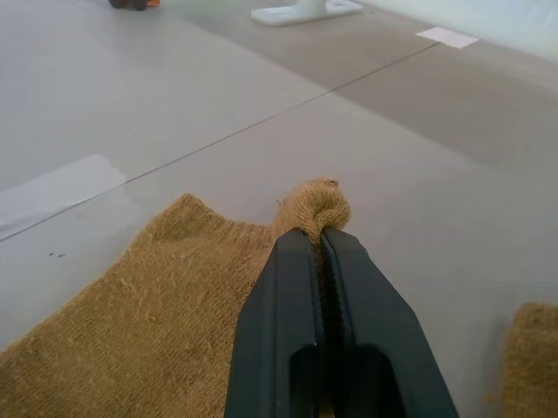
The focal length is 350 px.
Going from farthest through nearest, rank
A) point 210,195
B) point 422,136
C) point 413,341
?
point 422,136 > point 210,195 > point 413,341

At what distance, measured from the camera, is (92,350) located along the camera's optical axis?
96 millimetres

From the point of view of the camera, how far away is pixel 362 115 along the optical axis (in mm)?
256

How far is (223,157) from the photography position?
0.20m

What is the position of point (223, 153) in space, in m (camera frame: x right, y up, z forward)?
(-0.032, 0.033, 0.201)

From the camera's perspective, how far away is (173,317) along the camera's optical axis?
0.10 metres

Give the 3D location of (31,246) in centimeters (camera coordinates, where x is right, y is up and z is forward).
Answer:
(-10.0, -1.5, 13.8)

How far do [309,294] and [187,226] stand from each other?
0.254 ft

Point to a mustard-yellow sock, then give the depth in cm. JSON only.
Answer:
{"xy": [307, 205], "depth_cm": 9.5}

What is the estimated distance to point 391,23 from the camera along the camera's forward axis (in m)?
0.46

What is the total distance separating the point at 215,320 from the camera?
0.10 m

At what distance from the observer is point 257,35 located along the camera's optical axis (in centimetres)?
37.8

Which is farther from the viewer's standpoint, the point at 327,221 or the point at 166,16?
the point at 166,16

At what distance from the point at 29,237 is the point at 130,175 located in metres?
0.05

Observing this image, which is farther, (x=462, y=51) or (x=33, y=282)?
(x=462, y=51)

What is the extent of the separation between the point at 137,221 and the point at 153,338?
0.07 m

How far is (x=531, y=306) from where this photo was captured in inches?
4.78

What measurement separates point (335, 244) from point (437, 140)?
0.19 metres
